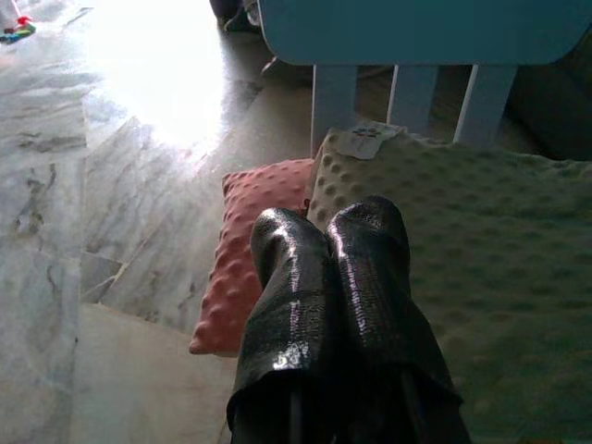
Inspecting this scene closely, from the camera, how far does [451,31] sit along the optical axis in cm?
37.5

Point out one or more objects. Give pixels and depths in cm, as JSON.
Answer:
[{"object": "pink pillow", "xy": [237, 264], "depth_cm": 34.2}]

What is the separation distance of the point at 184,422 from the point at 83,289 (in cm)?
33.2

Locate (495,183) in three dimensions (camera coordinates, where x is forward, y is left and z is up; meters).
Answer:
(0.323, -0.166, 0.034)

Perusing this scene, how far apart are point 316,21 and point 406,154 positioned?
0.154m

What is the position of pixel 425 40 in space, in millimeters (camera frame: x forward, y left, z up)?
(379, -126, 185)

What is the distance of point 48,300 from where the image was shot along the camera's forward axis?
0.707 m

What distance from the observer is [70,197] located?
34.11 inches

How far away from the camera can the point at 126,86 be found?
1.163 meters

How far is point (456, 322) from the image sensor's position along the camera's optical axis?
25.0cm

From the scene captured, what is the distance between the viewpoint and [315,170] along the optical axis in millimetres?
378

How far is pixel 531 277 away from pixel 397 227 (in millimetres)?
230

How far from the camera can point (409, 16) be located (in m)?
0.363

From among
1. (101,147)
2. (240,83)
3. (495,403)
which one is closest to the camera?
(495,403)

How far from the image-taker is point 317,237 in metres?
0.087

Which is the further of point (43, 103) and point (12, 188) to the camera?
point (43, 103)

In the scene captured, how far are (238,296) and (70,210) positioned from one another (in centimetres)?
70.1

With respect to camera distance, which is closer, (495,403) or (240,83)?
(495,403)
